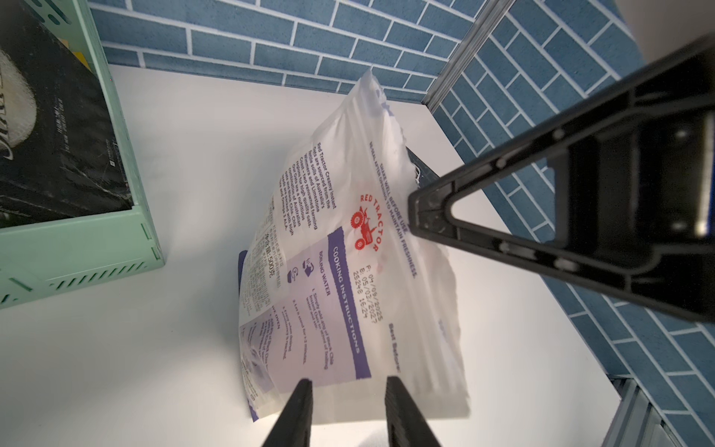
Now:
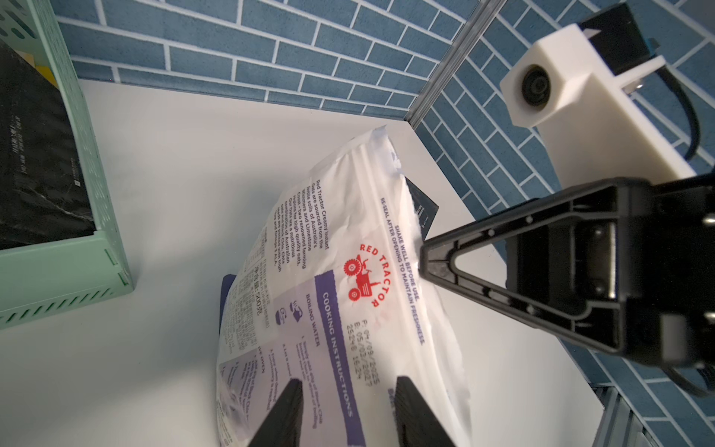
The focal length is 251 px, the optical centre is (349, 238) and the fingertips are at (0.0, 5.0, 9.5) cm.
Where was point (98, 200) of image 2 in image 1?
[134, 180]
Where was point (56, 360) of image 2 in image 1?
[99, 325]
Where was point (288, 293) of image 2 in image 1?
[302, 253]
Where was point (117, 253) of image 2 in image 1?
[151, 228]
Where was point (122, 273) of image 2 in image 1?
[155, 247]
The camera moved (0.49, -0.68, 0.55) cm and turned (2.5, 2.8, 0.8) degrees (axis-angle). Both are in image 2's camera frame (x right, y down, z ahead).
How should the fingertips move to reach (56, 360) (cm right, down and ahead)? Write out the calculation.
Same point in image 1: (99, 325)
Lens distortion: small, but non-square pixels can throw off triangulation
Depth ≈ 18.9 cm
Right of the camera ≈ -22.3 cm
Down from the camera ≈ 8.5 cm
Offset = (right, down, depth) - fingertips = (-22.3, 8.5, 18.9) - (0.0, 5.0, 9.5) = (-22.3, 3.5, 9.4) cm
If I closed now, would that point be between the fingertips? no
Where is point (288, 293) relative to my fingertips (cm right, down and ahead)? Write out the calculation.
Same point in image 1: (302, 253)
Lens distortion: small, but non-square pixels can throw off triangulation
Depth ≈ 12.4 cm
Right of the camera ≈ -3.0 cm
Down from the camera ≈ 2.5 cm
Offset = (right, down, depth) - fingertips = (-3.0, 2.5, 12.4) - (0.0, 5.0, 9.5) = (-3.0, -2.5, 2.9) cm
If I closed now, would that point be between the fingertips? no
